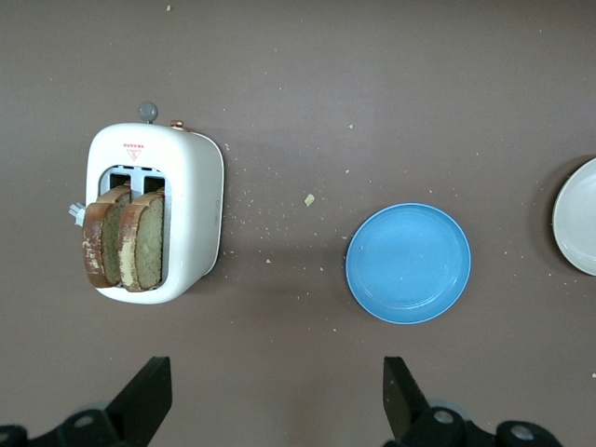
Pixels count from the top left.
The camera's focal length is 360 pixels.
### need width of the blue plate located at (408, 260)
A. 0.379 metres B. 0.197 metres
B

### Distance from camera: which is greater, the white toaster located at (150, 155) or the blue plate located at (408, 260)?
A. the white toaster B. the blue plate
B

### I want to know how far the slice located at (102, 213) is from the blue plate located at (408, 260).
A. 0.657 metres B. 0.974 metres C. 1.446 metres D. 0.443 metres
D

